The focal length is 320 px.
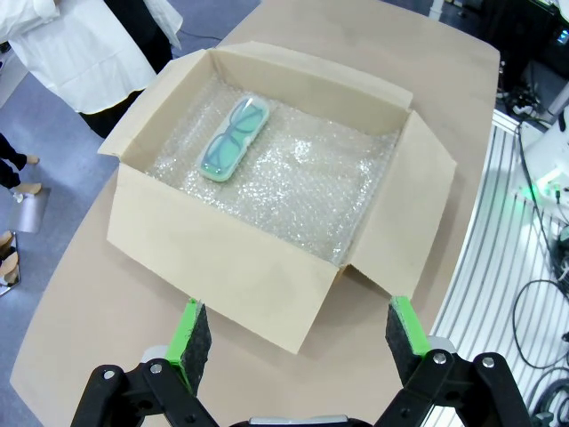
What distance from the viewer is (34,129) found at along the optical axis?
6.066 ft

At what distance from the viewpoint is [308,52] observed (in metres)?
0.61

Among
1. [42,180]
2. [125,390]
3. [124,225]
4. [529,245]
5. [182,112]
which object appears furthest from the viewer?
[42,180]

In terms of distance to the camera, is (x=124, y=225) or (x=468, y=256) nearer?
(x=124, y=225)

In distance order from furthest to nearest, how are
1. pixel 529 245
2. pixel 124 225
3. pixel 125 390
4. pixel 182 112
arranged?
pixel 529 245 → pixel 182 112 → pixel 124 225 → pixel 125 390

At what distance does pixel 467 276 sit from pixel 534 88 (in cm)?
185.4

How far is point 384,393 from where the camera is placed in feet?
1.26

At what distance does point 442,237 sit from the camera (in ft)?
1.50

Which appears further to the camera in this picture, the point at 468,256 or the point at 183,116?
the point at 468,256

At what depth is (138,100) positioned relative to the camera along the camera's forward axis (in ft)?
1.68

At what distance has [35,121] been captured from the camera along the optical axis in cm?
187.9

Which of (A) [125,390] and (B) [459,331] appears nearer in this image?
(A) [125,390]

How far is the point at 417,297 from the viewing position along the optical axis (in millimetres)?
431

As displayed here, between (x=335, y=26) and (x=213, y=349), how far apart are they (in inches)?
27.33

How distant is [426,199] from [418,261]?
0.283 feet

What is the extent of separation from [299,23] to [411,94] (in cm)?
35.7

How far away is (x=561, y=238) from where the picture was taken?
545mm

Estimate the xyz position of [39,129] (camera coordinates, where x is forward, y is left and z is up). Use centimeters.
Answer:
(184.0, 181.3, 65.9)

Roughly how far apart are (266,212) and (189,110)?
0.753 feet

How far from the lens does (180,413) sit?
7.3 cm

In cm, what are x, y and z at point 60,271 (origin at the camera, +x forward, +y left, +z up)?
(47.6, 40.1, -9.6)

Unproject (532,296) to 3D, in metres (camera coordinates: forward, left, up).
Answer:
(0.536, -0.535, -0.169)

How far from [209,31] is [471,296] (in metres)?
2.21
